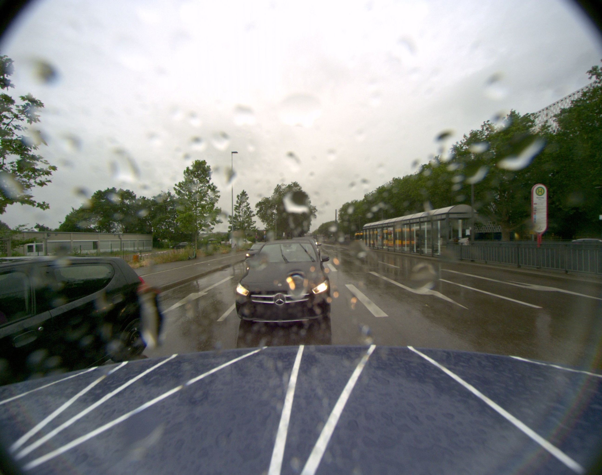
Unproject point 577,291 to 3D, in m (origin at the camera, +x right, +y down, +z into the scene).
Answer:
(7.54, 1.41, 5.78)

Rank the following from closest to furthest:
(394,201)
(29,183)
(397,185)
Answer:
(29,183) → (394,201) → (397,185)

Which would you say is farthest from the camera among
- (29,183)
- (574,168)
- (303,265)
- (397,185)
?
(397,185)

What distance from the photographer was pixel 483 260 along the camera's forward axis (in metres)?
9.67

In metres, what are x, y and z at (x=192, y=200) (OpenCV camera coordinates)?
(-10.24, -3.70, 19.79)

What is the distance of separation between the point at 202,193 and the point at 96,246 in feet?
123

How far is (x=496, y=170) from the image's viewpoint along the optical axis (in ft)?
91.5

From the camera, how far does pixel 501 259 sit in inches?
345

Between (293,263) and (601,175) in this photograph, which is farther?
(601,175)

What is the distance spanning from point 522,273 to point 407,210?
5274 cm

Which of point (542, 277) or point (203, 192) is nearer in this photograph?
point (542, 277)

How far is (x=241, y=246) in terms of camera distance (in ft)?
108

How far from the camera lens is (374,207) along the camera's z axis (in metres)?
65.2

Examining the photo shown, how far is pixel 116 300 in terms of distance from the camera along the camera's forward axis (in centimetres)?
262

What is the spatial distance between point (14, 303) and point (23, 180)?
32.5 feet

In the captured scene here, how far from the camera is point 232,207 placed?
25572mm

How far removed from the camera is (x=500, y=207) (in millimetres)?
35049

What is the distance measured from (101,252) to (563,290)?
52.8 meters

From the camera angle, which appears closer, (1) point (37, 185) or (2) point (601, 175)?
(1) point (37, 185)

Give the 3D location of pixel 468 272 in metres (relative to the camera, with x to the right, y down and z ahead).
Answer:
(8.38, 1.62, 10.64)

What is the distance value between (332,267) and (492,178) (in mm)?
30291

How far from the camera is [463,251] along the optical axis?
10901 mm

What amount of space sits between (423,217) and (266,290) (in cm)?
1446
